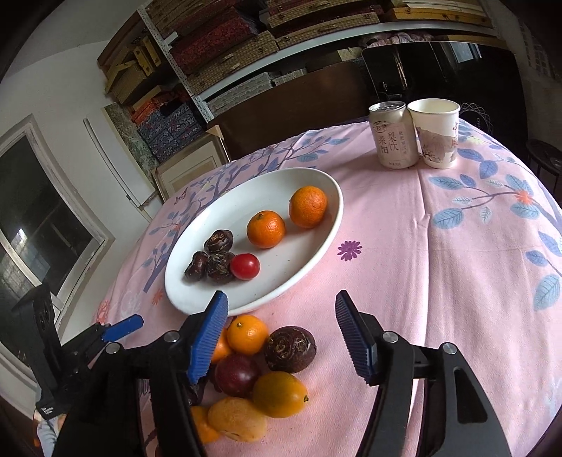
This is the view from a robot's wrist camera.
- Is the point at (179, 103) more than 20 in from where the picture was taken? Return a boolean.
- True
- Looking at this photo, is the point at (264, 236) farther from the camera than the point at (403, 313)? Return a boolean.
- True
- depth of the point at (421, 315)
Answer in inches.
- 5.3 in
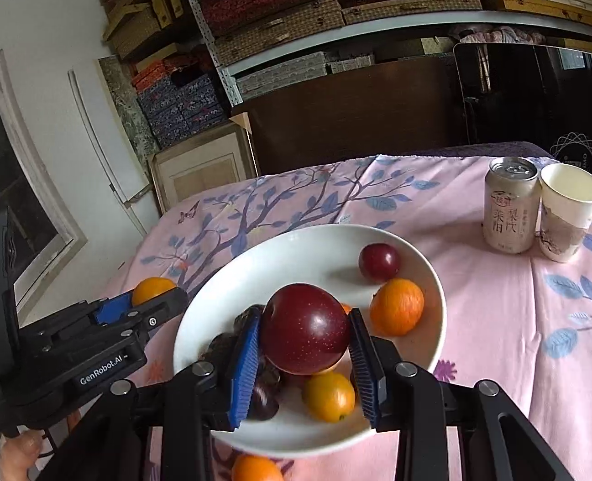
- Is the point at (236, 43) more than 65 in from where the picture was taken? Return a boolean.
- False
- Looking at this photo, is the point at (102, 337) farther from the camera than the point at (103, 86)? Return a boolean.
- False
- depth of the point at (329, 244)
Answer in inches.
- 12.9 in
